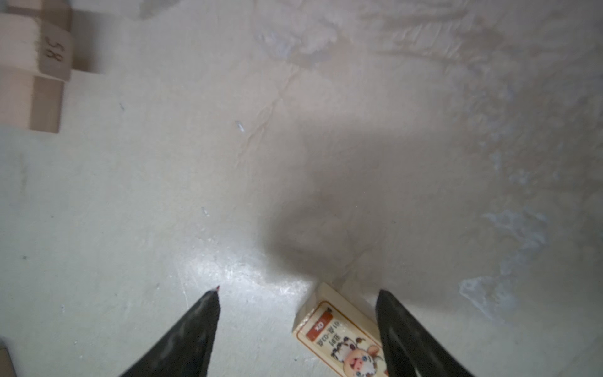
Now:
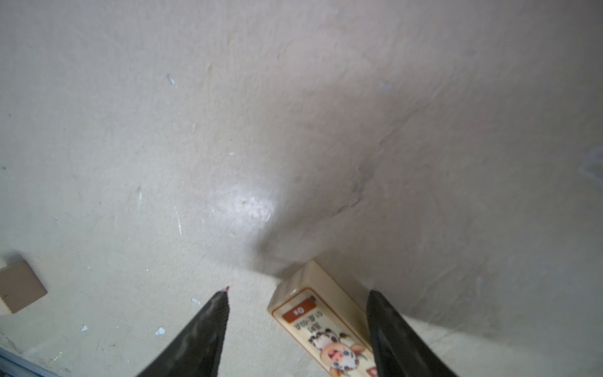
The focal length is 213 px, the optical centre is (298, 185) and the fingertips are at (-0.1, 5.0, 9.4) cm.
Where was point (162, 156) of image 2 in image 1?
[185, 261]
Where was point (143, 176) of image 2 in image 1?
[164, 275]
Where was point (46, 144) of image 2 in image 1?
[79, 242]
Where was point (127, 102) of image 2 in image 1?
[165, 221]
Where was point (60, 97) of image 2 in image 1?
[107, 210]
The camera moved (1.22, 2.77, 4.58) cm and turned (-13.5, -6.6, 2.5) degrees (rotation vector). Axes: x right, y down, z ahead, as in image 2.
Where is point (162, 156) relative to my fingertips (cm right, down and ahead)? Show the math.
Match in image 1: (185, 261)
Lens distortion: small
With the camera's turn undone = (185, 261) rotated by (13.5, 6.6, -2.5) degrees = (222, 209)
Shift in x = 222 - 162 = 60 px
Pixels from centre = 222 - 298 = -76 px
Depth = (focal length × move right - pixels from centre × move ahead) / shift = (213 × 1.22 - (-76) × 4.58) / 60 = (259.86 - (-348.08)) / 60 = 607.94 / 60 = 10.1 cm
Right of the camera = (x - centre x) × depth / focal length = (162 - 298) × 10.1 / 213 = -6.4 cm
Down from the camera = (y - centre y) × depth / focal length = (156 - 185) × 10.1 / 213 = -1.4 cm
From the fingertips = (right, down, depth) - fingertips = (-6.4, -1.4, 10.1) - (-0.1, 5.0, 9.4) = (-6.3, -6.4, 0.7) cm
If I closed now, would that point be between the fingertips? no
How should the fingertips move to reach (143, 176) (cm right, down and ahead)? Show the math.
Match in image 1: (164, 275)
Lens distortion: small
With the camera's turn undone = (164, 275) rotated by (13.5, 6.6, -2.5) degrees = (206, 221)
Shift in x = 206 - 143 = 63 px
Pixels from centre = 206 - 298 = -92 px
Depth = (focal length × move right - pixels from centre × move ahead) / shift = (213 × 1.22 - (-92) × 4.58) / 63 = (259.86 - (-421.36)) / 63 = 681.22 / 63 = 10.8 cm
Right of the camera = (x - centre x) × depth / focal length = (143 - 298) × 10.8 / 213 = -7.9 cm
Down from the camera = (y - centre y) × depth / focal length = (176 - 185) × 10.8 / 213 = -0.5 cm
From the fingertips = (right, down, depth) - fingertips = (-7.9, -0.5, 10.8) - (-0.1, 5.0, 9.4) = (-7.8, -5.5, 1.4) cm
If I closed now, would that point be between the fingertips? no
